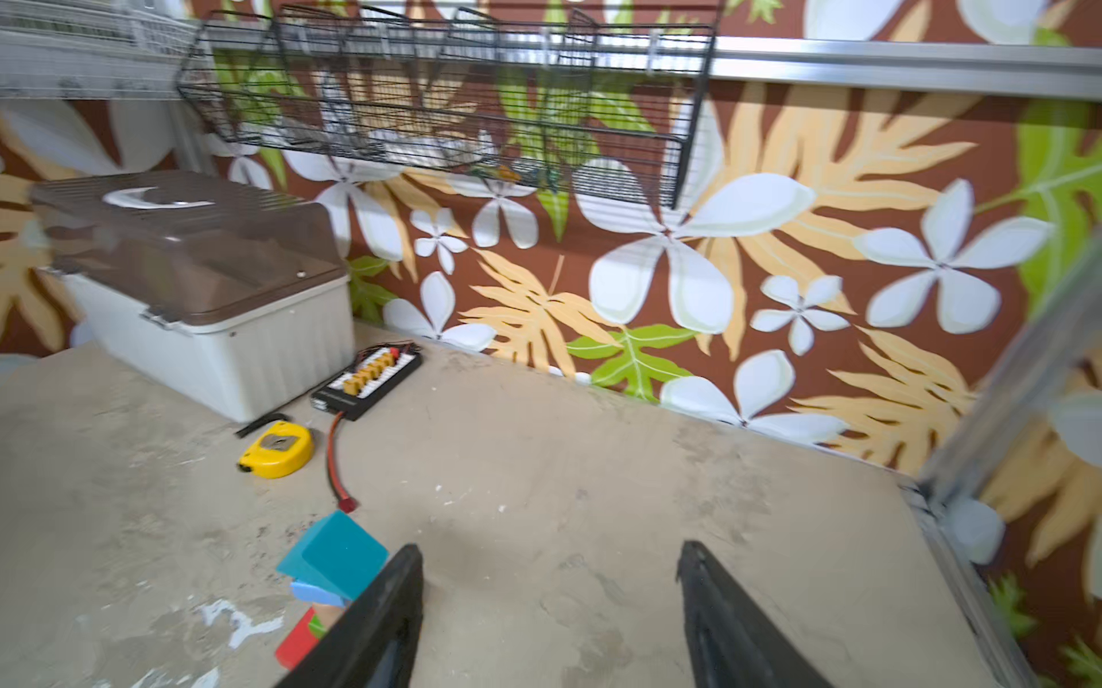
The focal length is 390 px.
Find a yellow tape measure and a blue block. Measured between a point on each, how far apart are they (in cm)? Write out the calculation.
Yellow tape measure: pixel (277, 454), depth: about 40.0 cm
Blue block: pixel (338, 557), depth: about 22.5 cm
Difference in the image plane: about 15.9 cm
Depth difference = 40.0 - 22.5 = 17.5 cm
Distance = sqrt(difference in the image plane^2 + depth difference^2) = sqrt(15.9^2 + 17.5^2) = 23.6 cm
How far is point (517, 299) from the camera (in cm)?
59.7
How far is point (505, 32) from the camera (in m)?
0.417
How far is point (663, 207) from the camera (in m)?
0.468
